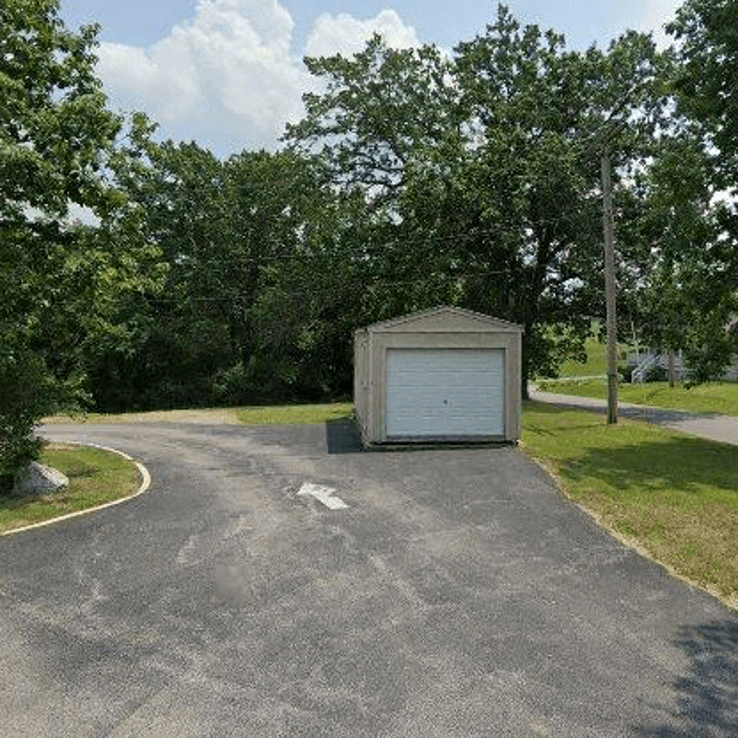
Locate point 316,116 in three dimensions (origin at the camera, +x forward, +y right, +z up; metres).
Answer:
(29.57, -2.52, 12.18)

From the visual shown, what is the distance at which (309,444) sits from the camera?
16.1 metres

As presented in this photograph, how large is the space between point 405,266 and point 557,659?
74.6 feet

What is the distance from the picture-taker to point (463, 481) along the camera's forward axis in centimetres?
1199

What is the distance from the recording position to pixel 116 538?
8786 mm

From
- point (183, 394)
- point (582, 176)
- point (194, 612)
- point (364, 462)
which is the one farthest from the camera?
point (183, 394)

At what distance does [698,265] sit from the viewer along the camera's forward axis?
1652cm

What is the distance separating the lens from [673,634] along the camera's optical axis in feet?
20.4

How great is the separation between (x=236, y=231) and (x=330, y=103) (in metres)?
9.73

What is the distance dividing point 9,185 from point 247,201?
26.5 m

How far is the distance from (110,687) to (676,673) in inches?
185

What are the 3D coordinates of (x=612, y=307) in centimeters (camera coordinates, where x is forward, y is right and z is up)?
(1963, 768, 196)

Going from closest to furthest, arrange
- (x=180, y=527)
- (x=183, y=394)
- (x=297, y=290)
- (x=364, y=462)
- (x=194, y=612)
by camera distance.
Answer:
(x=194, y=612), (x=180, y=527), (x=364, y=462), (x=297, y=290), (x=183, y=394)

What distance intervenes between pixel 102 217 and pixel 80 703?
9.20 meters

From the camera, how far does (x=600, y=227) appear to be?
25.1 meters

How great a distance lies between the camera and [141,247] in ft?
41.6

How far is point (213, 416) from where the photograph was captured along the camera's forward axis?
23.5 metres

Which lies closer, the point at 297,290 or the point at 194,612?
the point at 194,612

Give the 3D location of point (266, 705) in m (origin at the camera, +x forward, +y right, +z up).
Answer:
(4.91, -0.78, -2.54)

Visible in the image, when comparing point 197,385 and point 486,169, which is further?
point 197,385

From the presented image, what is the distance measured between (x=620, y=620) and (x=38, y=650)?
18.2 feet

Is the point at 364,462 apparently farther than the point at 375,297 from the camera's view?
No

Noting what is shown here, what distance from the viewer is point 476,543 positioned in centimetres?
869
